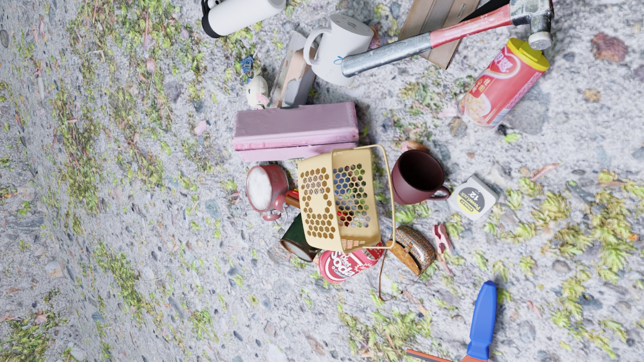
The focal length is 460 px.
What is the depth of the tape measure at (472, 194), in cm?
77.7
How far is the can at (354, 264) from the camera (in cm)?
96.1
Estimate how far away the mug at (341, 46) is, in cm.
81.8
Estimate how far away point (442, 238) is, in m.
0.823
